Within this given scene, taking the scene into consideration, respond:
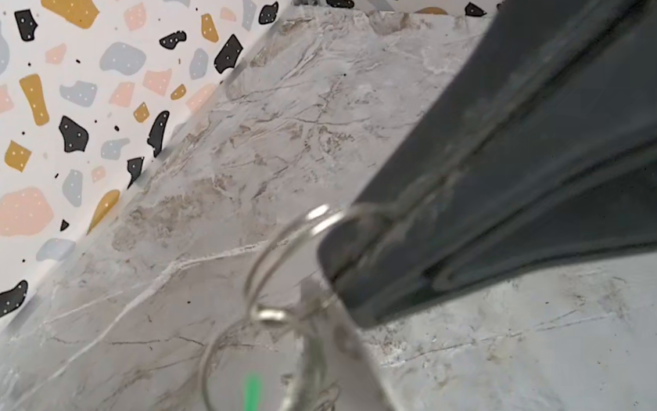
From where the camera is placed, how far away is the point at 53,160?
1.709 ft

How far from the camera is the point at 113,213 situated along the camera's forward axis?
0.580 meters

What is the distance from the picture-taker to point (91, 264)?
51.8 cm

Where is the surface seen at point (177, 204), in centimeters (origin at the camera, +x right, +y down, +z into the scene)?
(-16.4, 0.0, 54.7)

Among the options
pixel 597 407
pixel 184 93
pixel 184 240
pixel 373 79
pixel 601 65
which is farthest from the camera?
pixel 184 93

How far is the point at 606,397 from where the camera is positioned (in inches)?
14.21

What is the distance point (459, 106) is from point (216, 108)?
0.600 m

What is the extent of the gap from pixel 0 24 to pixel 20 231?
196mm

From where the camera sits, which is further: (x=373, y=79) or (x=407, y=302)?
(x=373, y=79)

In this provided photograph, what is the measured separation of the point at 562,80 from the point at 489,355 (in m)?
0.348

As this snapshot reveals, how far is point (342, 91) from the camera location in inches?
23.82

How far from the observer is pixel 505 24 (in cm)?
7.2

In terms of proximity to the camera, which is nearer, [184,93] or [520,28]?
[520,28]

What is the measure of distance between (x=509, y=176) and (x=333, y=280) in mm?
26

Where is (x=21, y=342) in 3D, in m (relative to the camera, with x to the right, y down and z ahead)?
(-0.299, 0.125, 0.474)

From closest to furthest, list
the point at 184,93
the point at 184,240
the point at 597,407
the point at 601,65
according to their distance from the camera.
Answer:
the point at 601,65
the point at 597,407
the point at 184,240
the point at 184,93

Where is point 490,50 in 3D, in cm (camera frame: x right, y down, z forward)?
(2.1, -1.9, 7.3)

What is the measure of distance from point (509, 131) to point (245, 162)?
513 mm

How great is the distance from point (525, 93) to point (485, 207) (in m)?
0.014

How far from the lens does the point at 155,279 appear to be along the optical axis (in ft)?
1.605

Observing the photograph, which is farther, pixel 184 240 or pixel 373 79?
pixel 373 79

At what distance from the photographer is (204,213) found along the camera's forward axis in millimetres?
530

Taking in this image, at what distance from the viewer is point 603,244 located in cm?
9.4
